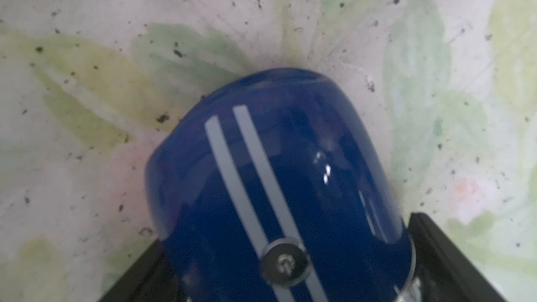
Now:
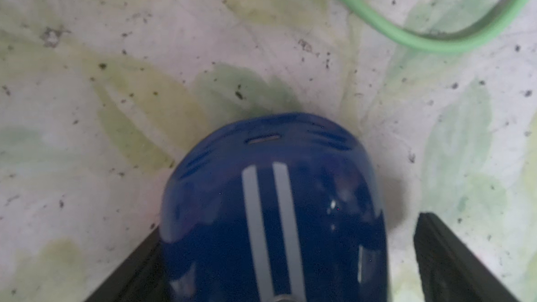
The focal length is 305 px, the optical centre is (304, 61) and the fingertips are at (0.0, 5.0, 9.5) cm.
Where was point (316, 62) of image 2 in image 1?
[247, 4]
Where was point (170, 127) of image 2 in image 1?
[117, 99]
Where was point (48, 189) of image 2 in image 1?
[11, 187]
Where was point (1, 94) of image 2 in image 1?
out of view
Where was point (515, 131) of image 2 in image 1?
[474, 38]
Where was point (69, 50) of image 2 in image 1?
[4, 40]
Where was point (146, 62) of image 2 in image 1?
[80, 37]
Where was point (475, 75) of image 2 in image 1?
out of view
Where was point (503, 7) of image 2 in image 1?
out of view
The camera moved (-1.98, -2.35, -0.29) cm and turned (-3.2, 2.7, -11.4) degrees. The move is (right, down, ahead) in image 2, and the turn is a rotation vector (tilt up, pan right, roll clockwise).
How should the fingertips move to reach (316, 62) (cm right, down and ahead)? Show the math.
Match in image 1: (247, 4)
Lens distortion: small
Corrected for the turn = (247, 4) rotated by (3.2, -2.7, 11.4) degrees = (246, -26)
Shift in y = -26 - 62 = -88 px
Pixels from centre = -26 - 61 = -87 px
Depth = (focal length * move down - pixels from centre * move ahead) / shift = (305 * (-2.35) - (-87) * (-0.29)) / (-88) = (-716.75 - 25.23) / (-88) = -741.98 / (-88) = 8.4 cm
Right of the camera = (x - centre x) * depth / focal length = (316 - 304) * 8.4 / 305 = 0.3 cm
Down from the camera = (y - centre y) * depth / focal length = (62 - 61) * 8.4 / 305 = 0.0 cm
Offset = (right, down, depth) - fingertips = (0.3, 0.0, 8.4) - (0.0, 5.0, 9.5) = (0.3, -5.0, -1.1) cm
Would the fingertips close on that exact spot? no
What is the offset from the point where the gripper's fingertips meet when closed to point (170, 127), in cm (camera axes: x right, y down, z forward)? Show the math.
Match in image 1: (117, 99)
Lens distortion: small
Corrected for the turn = (117, 99) rotated by (3.2, -2.7, 11.4) degrees = (95, 43)
Shift in y = 43 - 127 = -84 px
Pixels from centre = 43 - 61 = -18 px
Depth = (focal length * move down - pixels from centre * move ahead) / shift = (305 * (-2.35) - (-18) * (-0.29)) / (-84) = (-716.75 - 5.22) / (-84) = -721.97 / (-84) = 8.6 cm
Right of the camera ≈ -3.8 cm
Down from the camera ≈ 1.7 cm
Offset = (right, down, depth) - fingertips = (-3.8, 1.7, 8.6) - (0.0, 5.0, 9.5) = (-3.8, -3.3, -0.9) cm
Would the fingertips close on that exact spot? no
